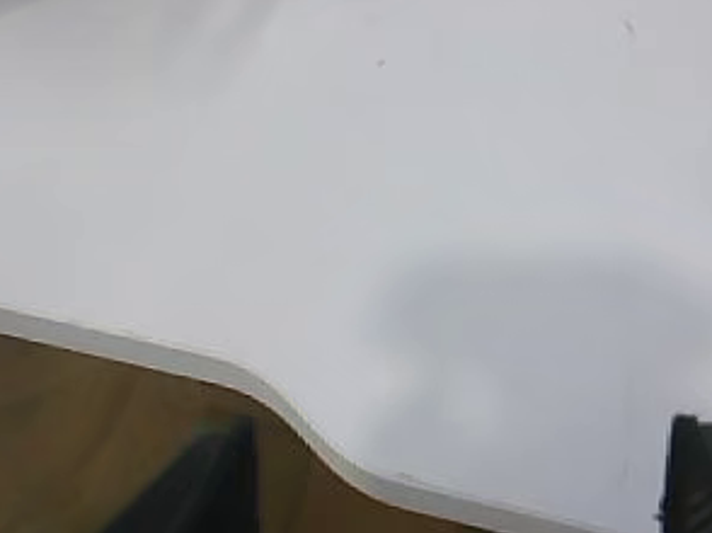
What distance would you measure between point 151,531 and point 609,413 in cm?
26.3

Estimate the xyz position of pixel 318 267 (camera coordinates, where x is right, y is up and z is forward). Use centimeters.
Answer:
(-1.2, 0.0, 37.6)

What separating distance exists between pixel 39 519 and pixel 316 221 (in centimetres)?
94.1

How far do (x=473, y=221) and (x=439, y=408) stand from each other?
0.069 metres

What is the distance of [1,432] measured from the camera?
1.294 metres

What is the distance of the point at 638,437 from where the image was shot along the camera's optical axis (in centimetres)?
33.8

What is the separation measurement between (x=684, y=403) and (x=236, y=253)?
0.479 ft

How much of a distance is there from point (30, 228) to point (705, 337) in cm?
21.4

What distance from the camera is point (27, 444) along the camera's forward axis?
128.5 cm

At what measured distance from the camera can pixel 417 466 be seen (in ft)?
1.103

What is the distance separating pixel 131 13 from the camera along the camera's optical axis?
0.444m

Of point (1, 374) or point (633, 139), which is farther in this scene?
point (1, 374)

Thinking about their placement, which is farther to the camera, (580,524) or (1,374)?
(1,374)

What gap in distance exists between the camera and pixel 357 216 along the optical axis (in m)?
0.387

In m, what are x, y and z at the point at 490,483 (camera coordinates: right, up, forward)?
(0.038, -0.061, 0.332)

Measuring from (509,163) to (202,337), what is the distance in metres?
0.118

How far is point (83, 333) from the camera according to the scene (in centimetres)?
37.1

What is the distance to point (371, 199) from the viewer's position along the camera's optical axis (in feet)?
1.281

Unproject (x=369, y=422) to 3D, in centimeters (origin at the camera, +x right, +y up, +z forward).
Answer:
(0.4, -4.5, 34.5)

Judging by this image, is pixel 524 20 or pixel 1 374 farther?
pixel 1 374

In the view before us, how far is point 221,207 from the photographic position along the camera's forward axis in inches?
15.37
